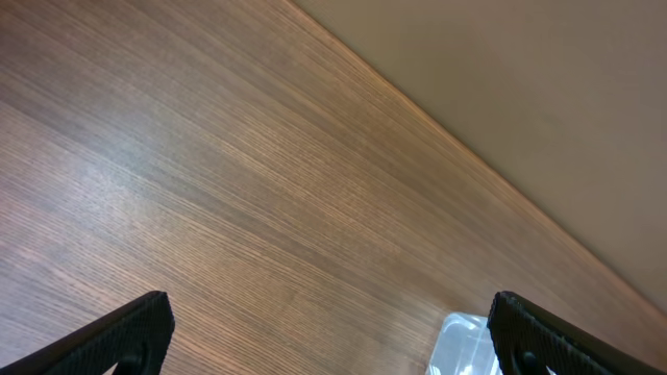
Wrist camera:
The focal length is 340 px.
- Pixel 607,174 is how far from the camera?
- Close to 39.1 cm.
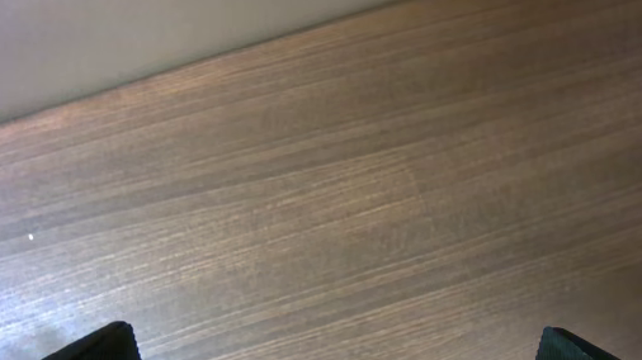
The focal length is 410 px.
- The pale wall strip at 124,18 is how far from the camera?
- Close to 31.4 cm.
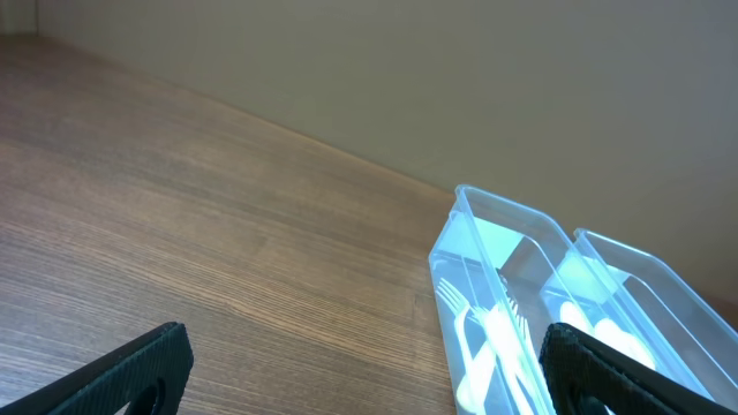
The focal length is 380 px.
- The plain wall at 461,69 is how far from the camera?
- Close to 54.9 cm.
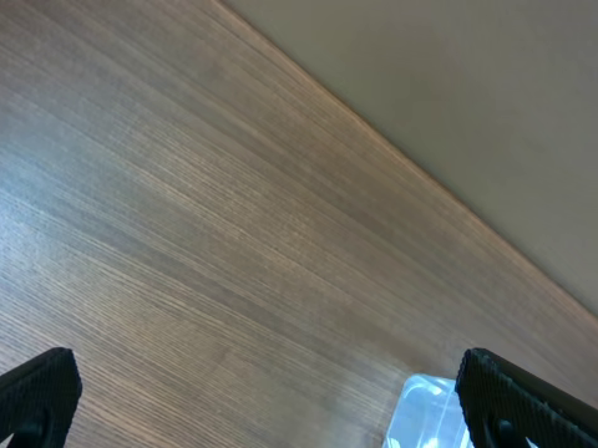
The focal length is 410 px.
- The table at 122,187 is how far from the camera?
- Close to 34.1 cm.
